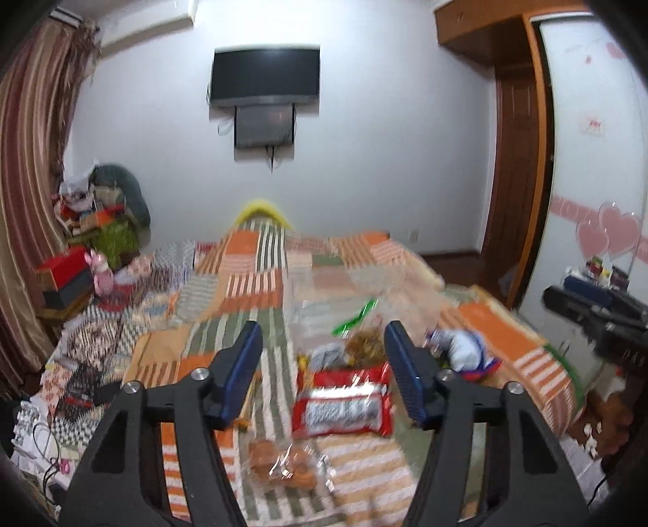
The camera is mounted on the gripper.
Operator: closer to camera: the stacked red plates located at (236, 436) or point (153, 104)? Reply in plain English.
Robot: No stacked red plates in view, so I can't say.
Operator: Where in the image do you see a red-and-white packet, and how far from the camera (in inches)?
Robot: (342, 410), 9 inches
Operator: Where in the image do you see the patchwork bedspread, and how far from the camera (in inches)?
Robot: (251, 280), 29 inches
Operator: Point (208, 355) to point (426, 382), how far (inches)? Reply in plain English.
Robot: In the real scene, point (208, 355) and point (426, 382) are separated by 16 inches, point to point.
